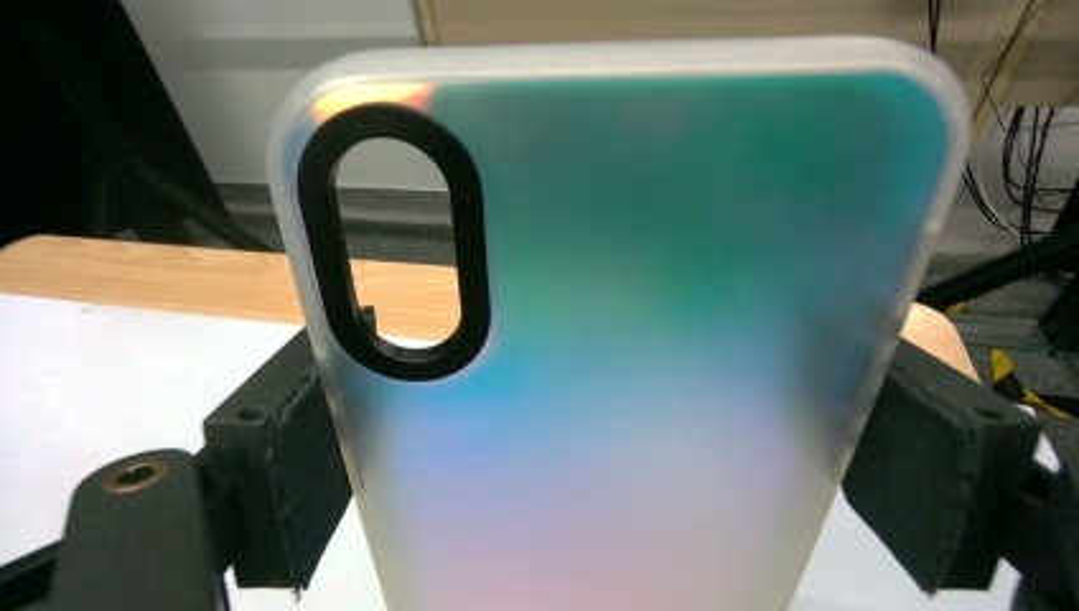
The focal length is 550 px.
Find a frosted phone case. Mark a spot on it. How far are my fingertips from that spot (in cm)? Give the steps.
Where the fingertips would meet: at (582, 336), depth ≈ 11.2 cm
Frosted phone case: at (637, 355), depth ≈ 6.5 cm
Ahead = object depth − fingertip depth = 6.5 − 11.2 = -4.7 cm
Right of the fingertips ≈ 0.3 cm
Down from the fingertips ≈ -0.1 cm
Straight-line distance = √(ahead² + right² + down²) = √((-4.7)² + 0.3² + (-0.1)²) = 4.7 cm
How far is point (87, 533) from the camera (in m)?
0.05
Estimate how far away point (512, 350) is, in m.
0.07
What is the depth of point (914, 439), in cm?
6.6
